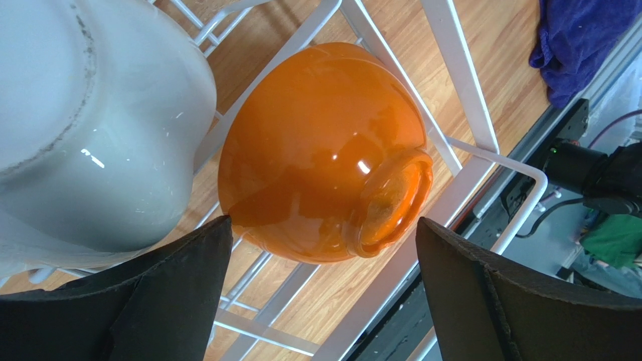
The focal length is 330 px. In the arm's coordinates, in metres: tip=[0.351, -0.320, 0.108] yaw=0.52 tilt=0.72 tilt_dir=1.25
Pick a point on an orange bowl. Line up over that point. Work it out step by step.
Orange bowl: at (326, 164)
Going straight down, the gripper lands at: (323, 225)
Error right in the image ≈ -0.007 m
Error up in the image ≈ 0.035 m
Image right, in the arm's axes = (cos(yaw), sin(yaw)) = (cos(0.52), sin(0.52)) = (0.868, 0.497)
Image up, in the arm's axes = (-sin(yaw), cos(yaw)) = (-0.497, 0.868)
Move = error right * image right + error up * image up = -0.007 * (0.868, 0.497) + 0.035 * (-0.497, 0.868) = (-0.023, 0.027) m
Target = tip + move = (0.351, -0.320) + (-0.023, 0.027) = (0.328, -0.293) m
Length of the move = sqrt((-0.023)^2 + 0.027^2) = 0.035 m
Lined up already (within 0.02 m)? 0.035 >= 0.02, so no
